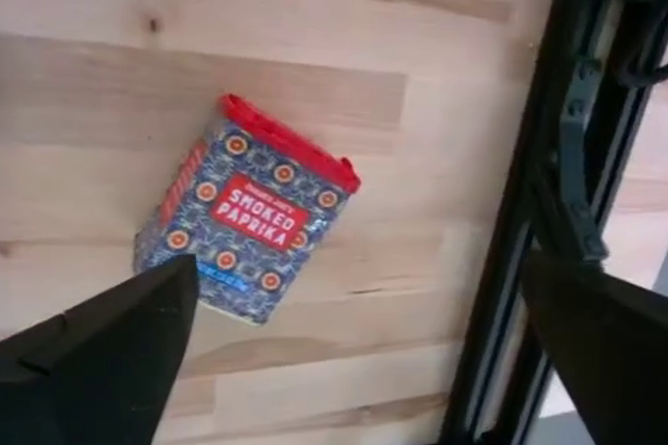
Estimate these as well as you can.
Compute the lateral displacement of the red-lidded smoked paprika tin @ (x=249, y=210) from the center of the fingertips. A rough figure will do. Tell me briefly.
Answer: 0.04 m left or so.
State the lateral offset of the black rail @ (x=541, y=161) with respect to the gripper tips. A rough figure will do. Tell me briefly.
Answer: 0.11 m right to line up with the black rail @ (x=541, y=161).
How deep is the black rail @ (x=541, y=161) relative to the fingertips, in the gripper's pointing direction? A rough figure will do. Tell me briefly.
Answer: Roughly 0.15 m ahead of the tips.
